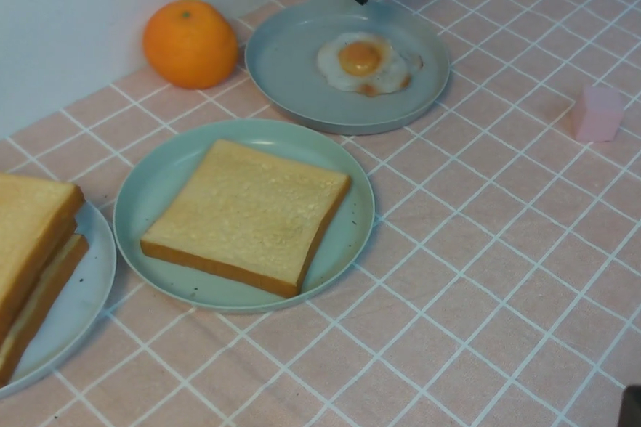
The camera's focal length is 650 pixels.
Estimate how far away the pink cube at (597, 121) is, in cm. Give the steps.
Real size ~ 4.8 cm
Edges: (597, 86), (597, 141)
Apparent size = 141 - 86 = 55 px
Distance = focal length * real size / apparent size = 650 * 4.8 / 55 = 56.7 cm
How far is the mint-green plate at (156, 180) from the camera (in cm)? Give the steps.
Real size ~ 19.0 cm
Edges: (113, 216), (373, 216)
Apparent size = 373 - 113 = 260 px
Distance = focal length * real size / apparent size = 650 * 19.0 / 260 = 47.5 cm
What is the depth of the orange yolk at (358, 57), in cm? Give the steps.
Real size ~ 4.0 cm
Edges: (341, 49), (377, 67)
Apparent size = sqrt((377 - 341)**2 + (67 - 49)**2) = 40 px
Distance = focal length * real size / apparent size = 650 * 4.0 / 40 = 65.0 cm
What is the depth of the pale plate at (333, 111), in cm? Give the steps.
Real size ~ 18.9 cm
Edges: (247, 67), (450, 67)
Apparent size = 450 - 247 = 203 px
Distance = focal length * real size / apparent size = 650 * 18.9 / 203 = 60.5 cm
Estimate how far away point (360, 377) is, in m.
0.440
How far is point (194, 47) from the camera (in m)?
0.557
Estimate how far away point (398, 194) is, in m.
0.541
